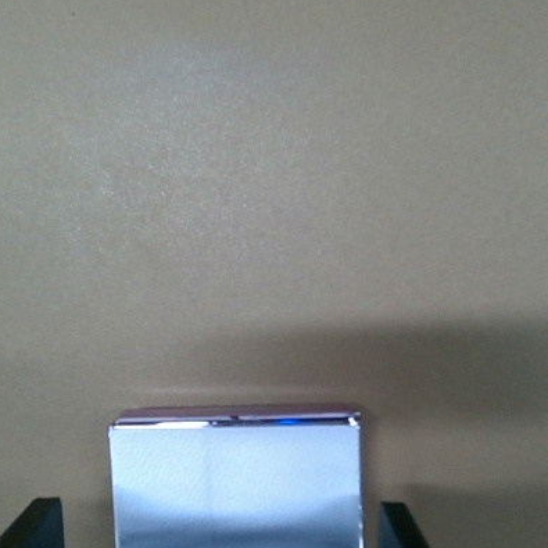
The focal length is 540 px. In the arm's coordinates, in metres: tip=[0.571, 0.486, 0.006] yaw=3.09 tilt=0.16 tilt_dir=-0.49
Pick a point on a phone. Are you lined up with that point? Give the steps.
Phone: pixel (237, 518)
Where the gripper would land: (226, 515)
Error right in the image ≈ 0.005 m
Error up in the image ≈ 0.001 m
Image right, in the arm's axes = (cos(yaw), sin(yaw)) = (cos(3.09), sin(3.09)) = (-0.999, 0.052)
Image up, in the arm's axes = (-sin(yaw), cos(yaw)) = (-0.052, -0.999)
Move = error right · image right + error up · image up = 0.005 · (-0.999, 0.052) + 0.001 · (-0.052, -0.999) = (-0.005, -0.001) m
Goal = tip + move = (0.571, 0.486) + (-0.005, -0.001) = (0.566, 0.485) m
Length of the move = √((-0.005)² + (-0.001)²) = 0.005 m
Lined up (within 0.02 m)? 0.005 < 0.02, so yes
